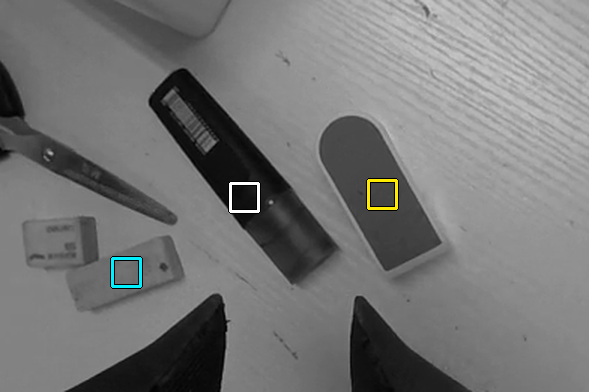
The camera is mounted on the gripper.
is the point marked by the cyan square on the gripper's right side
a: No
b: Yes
a

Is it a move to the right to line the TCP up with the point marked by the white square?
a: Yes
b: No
b

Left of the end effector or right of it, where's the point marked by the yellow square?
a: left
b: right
b

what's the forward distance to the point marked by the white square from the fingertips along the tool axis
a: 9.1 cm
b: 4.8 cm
a

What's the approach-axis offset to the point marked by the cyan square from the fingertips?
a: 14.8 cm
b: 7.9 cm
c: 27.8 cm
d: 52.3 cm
b

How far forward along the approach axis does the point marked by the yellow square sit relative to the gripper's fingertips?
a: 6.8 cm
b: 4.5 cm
a

